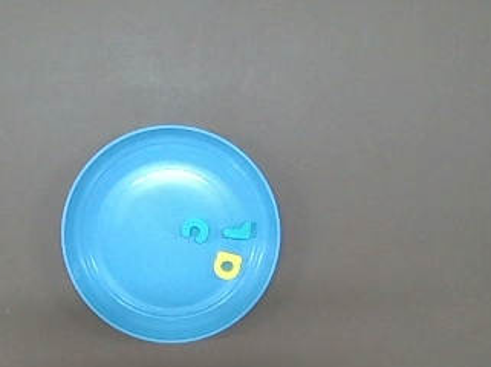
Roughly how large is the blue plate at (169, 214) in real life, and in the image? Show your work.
Real span ≈ 19.9 cm
Edges: (61, 233), (280, 233)
Span in the image = 280 - 61 = 219 px
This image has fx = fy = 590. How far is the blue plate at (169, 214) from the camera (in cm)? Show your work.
Depth = focal length · real span / span in the image = 590 · 19.9 / 219 = 53.6 cm
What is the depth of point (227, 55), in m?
0.533
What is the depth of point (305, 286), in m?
0.569
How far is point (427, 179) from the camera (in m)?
0.554
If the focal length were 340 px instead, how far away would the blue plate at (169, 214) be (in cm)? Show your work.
Depth = focal length · real span / span in the image = 340 · 19.9 / 219 = 30.9 cm
